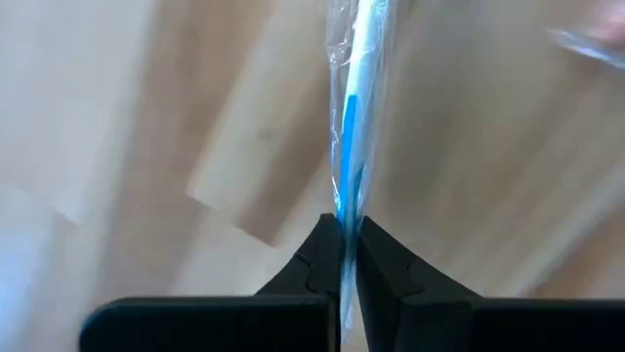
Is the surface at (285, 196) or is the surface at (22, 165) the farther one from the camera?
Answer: surface at (22, 165)
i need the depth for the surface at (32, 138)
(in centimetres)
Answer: 14.5
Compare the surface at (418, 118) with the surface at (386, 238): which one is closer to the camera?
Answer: surface at (386, 238)
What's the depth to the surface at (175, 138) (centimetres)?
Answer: 13.2
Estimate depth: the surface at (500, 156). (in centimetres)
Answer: 11.1
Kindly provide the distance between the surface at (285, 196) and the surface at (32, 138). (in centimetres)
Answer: 12.3
